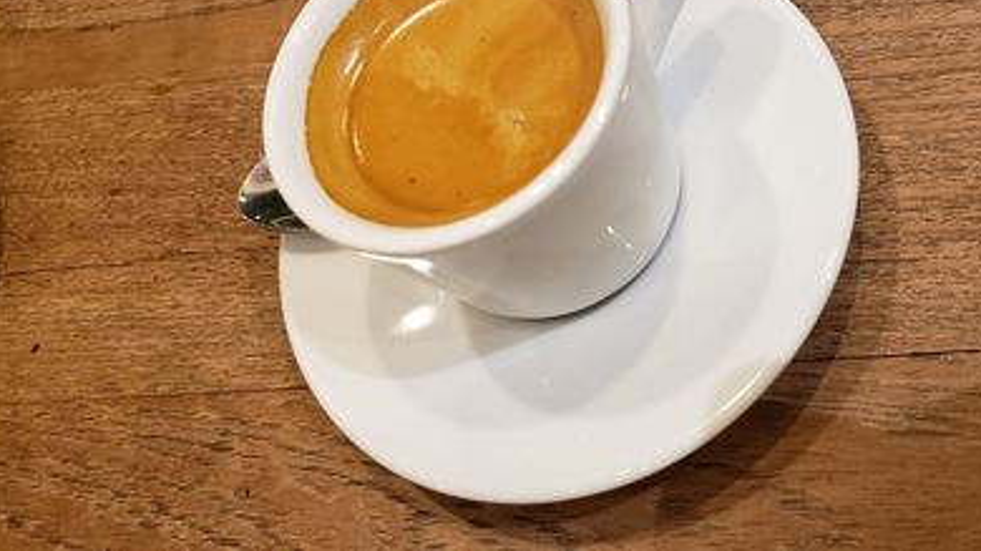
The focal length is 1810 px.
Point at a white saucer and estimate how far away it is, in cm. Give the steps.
Pixel: (642, 333)
Edges: (376, 459), (848, 116)
Size in pixels = sqrt((848 - 376)^2 + (459 - 116)^2) = 583 px
True size ≈ 10.5 cm
Distance from the camera = focal length * true size / size in pixels = 1810 * 10.5 / 583 = 32.6 cm
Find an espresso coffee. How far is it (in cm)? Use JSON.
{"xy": [454, 84], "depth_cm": 31.7}
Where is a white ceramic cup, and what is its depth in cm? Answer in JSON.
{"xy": [599, 162], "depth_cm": 29.3}
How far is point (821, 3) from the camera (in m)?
0.360
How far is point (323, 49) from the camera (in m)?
0.316
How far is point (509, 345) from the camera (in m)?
0.328
